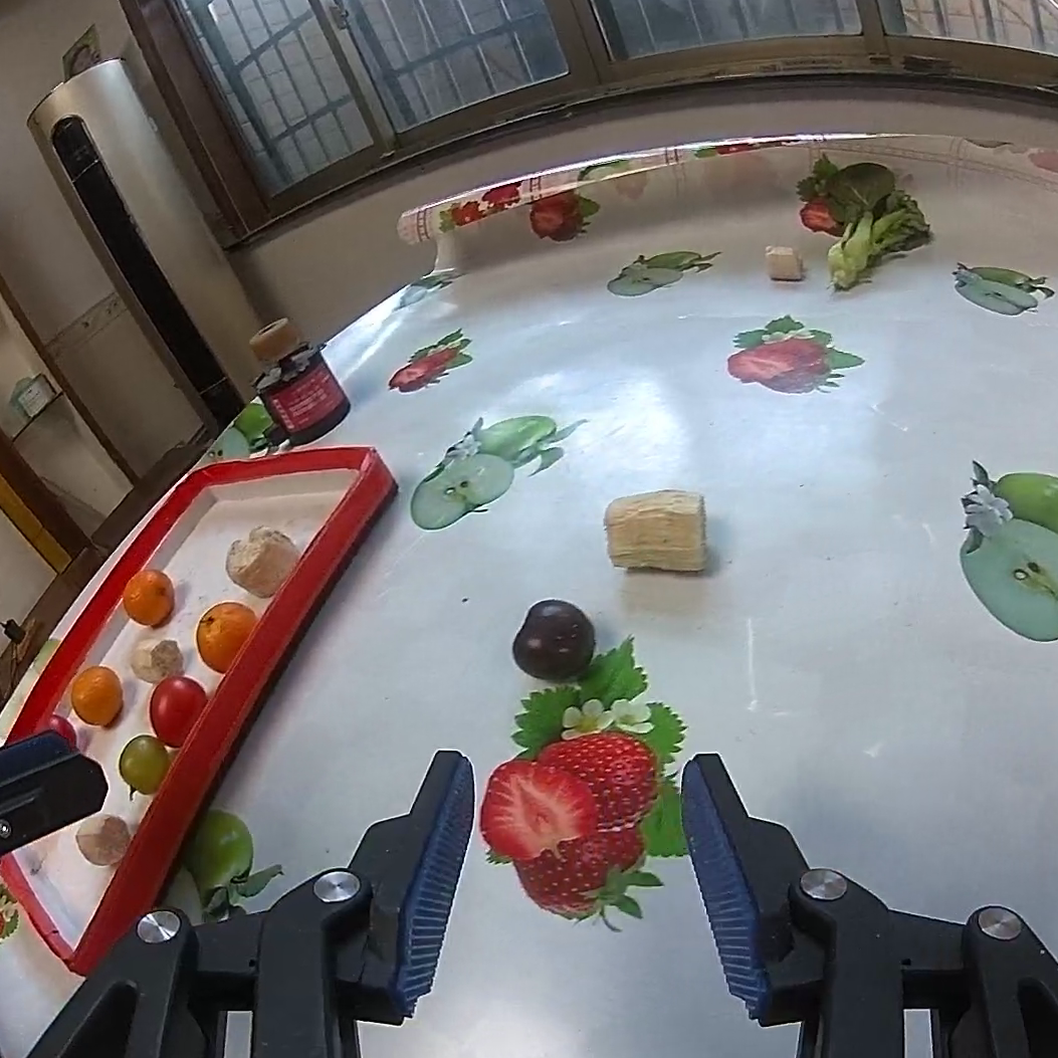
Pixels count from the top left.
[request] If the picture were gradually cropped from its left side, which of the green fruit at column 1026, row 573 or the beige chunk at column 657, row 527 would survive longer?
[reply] the green fruit
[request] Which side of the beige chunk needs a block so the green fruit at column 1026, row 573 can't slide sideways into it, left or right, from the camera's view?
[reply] right
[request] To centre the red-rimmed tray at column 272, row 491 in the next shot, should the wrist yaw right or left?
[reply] left
